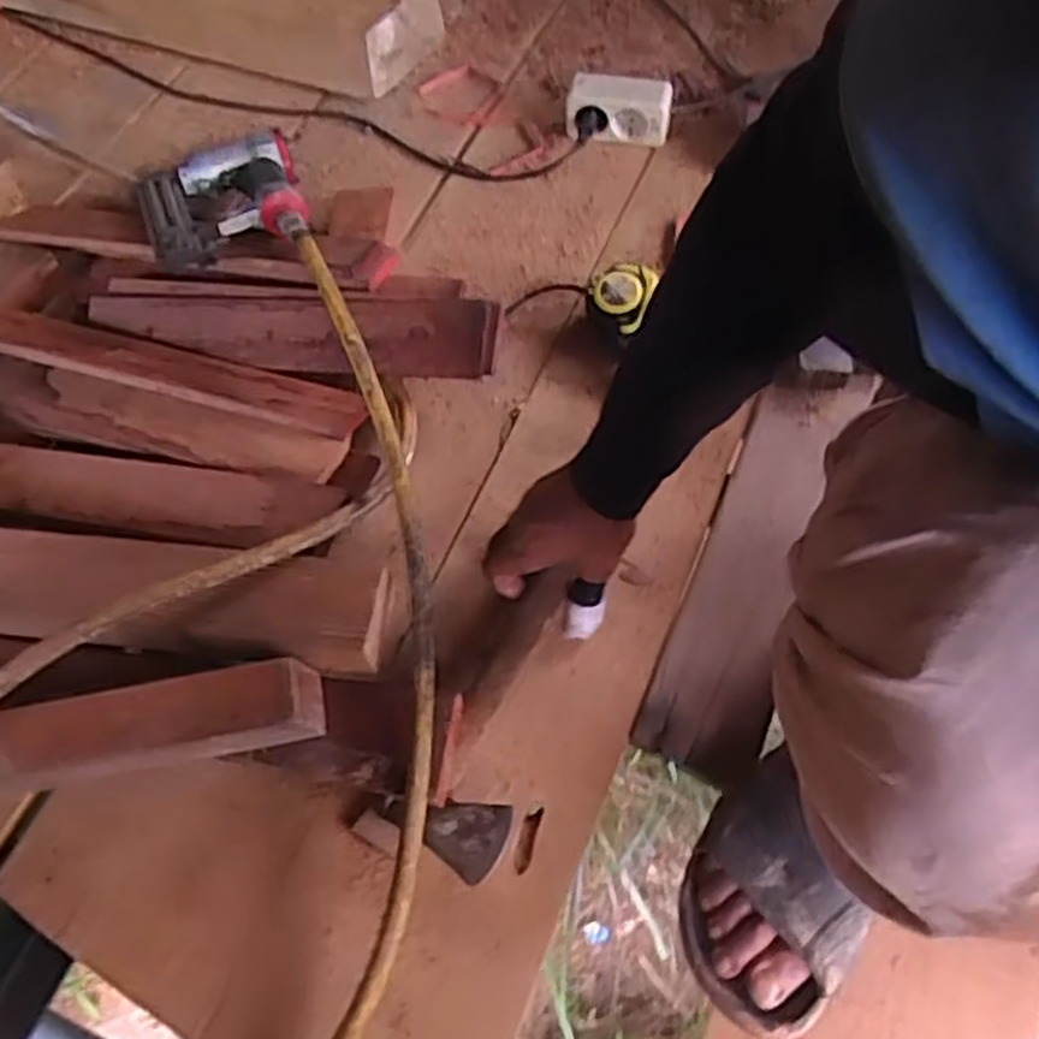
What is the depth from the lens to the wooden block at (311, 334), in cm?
79.4
